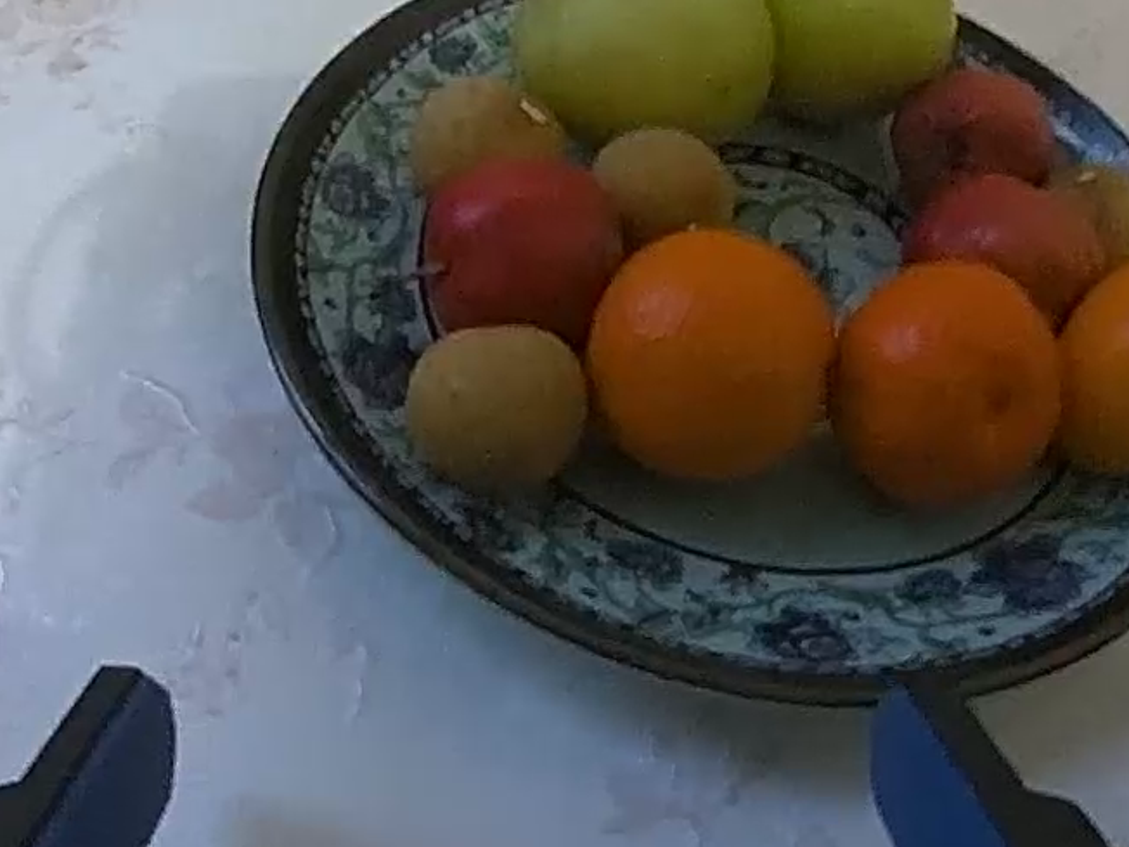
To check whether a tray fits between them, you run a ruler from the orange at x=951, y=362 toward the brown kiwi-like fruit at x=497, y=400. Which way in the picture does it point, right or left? left
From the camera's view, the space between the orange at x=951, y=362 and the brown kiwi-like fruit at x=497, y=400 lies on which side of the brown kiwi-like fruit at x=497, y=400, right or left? right
